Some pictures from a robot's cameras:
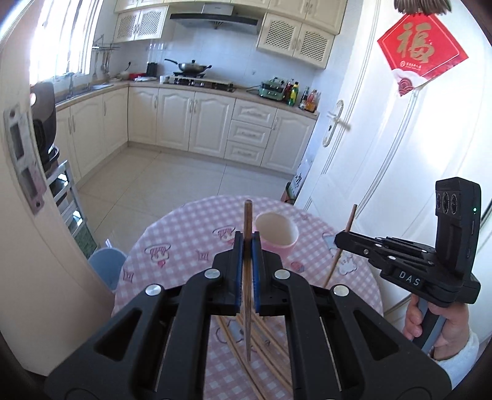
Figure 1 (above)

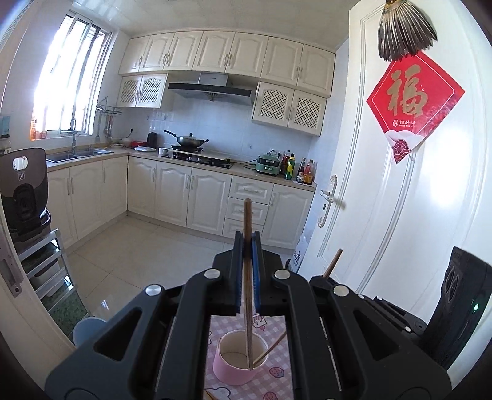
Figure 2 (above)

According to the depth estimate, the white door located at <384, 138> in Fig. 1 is 19.7 in from the camera.
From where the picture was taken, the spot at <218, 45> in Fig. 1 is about 67.7 in away.
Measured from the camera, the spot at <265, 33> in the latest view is 59.6 in away.
